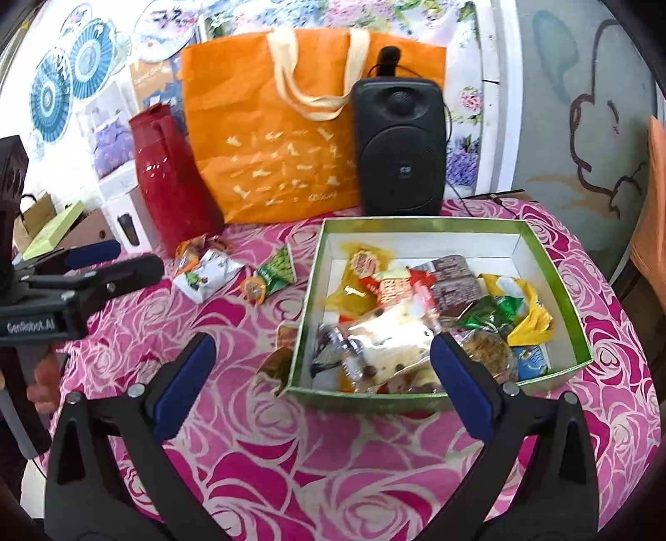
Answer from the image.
- box (x, y): (310, 301)
- shallower of the surface at (180, 110) and the surface at (344, 338): The surface at (344, 338).
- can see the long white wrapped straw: No.
